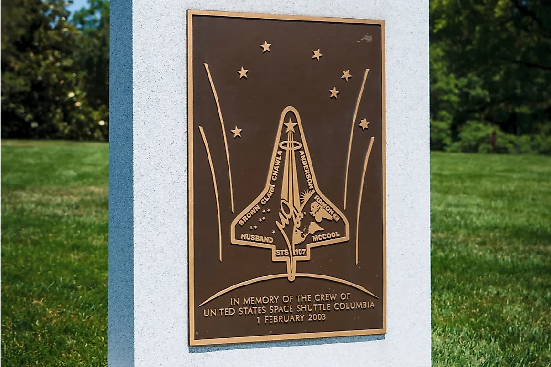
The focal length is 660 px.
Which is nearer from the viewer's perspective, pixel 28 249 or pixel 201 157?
pixel 201 157

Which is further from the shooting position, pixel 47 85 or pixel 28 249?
pixel 47 85

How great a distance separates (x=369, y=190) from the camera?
4.12 meters

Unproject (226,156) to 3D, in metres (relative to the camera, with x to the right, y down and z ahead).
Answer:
(-0.29, -0.16, 3.91)

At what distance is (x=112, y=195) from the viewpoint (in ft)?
13.8

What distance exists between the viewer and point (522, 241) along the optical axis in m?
10.1

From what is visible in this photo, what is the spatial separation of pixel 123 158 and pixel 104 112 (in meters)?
27.7

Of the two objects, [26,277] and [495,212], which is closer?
[26,277]

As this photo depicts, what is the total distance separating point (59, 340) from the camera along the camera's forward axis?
6.16 meters

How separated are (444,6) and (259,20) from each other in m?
19.4

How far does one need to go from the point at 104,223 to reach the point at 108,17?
37.8m

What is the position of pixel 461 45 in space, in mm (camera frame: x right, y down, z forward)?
(6306, -4693, 22406)

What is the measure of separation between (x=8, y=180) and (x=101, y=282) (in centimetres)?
756

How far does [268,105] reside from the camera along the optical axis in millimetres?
3975

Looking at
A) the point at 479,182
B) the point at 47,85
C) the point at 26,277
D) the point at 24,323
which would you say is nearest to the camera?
the point at 24,323

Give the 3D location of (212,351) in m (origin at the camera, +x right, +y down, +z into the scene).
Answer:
(-0.37, 1.00, 3.90)

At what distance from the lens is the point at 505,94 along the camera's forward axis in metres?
28.2

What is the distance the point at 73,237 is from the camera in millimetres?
9812

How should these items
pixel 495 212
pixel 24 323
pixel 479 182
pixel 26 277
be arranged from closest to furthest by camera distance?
pixel 24 323, pixel 26 277, pixel 495 212, pixel 479 182

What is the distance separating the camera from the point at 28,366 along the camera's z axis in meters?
5.64

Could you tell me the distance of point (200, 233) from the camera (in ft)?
12.7

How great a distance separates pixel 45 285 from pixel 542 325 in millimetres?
5557

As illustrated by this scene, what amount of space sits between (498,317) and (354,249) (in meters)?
3.52
